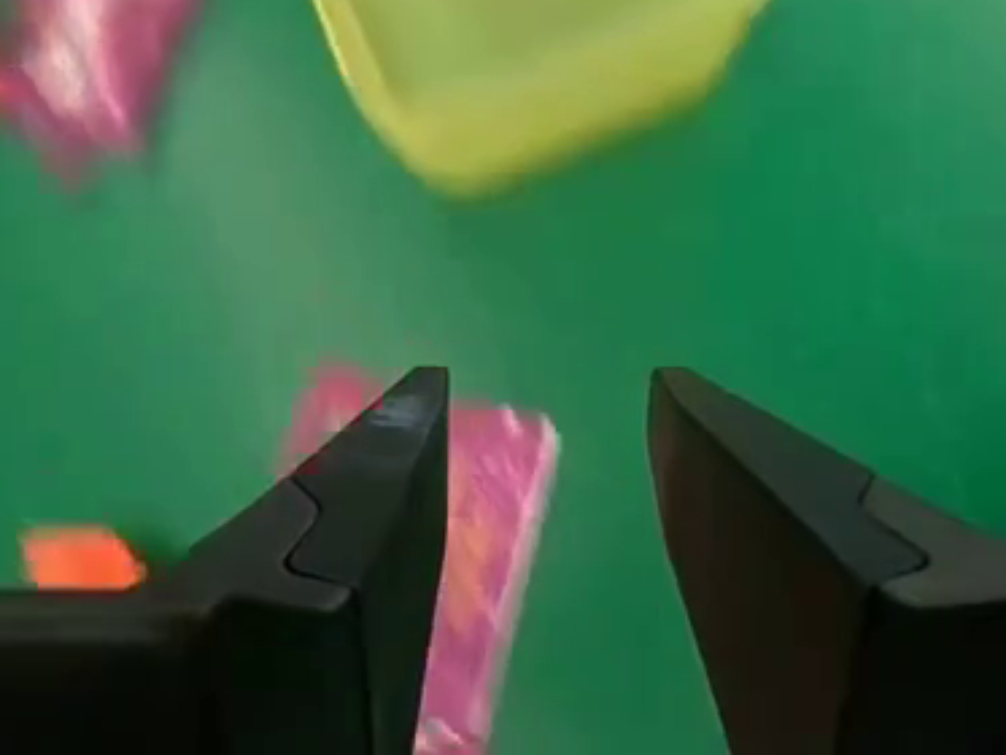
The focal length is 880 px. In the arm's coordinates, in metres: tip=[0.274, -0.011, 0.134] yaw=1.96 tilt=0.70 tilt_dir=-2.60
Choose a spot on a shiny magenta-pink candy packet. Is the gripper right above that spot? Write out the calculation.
Shiny magenta-pink candy packet: pixel (489, 492)
Where the gripper would land: (594, 502)
Error right in the image ≈ -0.029 m
Error up in the image ≈ 0.002 m
Image right, in the arm's axes = (cos(yaw), sin(yaw)) = (cos(1.96), sin(1.96)) = (-0.379, 0.925)
Image up, in the arm's axes = (-sin(yaw), cos(yaw)) = (-0.925, -0.379)
Move = error right × image right + error up × image up = -0.029 × (-0.379, 0.925) + 0.002 × (-0.925, -0.379) = (0.009, -0.028) m
New position = tip + move = (0.274, -0.011) + (0.009, -0.028) = (0.283, -0.039) m
Distance to move = √(0.009² + (-0.028)²) = 0.029 m
Lined up (within 0.02 m)? 0.029 ≥ 0.02, so no
